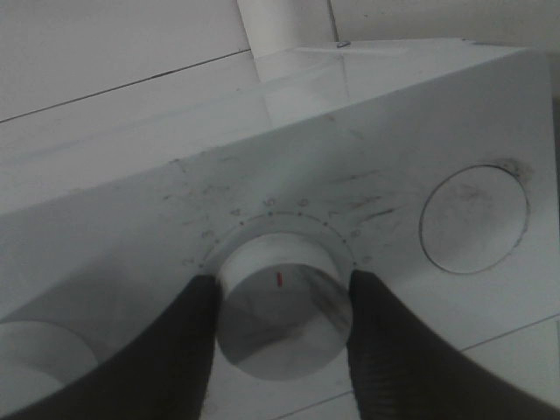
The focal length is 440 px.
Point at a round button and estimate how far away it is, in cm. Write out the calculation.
Location: (473, 222)
Endpoints: (422, 245), (524, 194)
Size in the image = √((524 - 422)² + (245 - 194)²) = 114 px
Real size ≈ 3.4 cm
Depth = focal length · real size / size in the image = 440 · 3.4 / 114 = 13.1 cm
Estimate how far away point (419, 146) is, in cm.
12.3
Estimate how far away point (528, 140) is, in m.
0.129
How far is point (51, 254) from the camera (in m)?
0.115
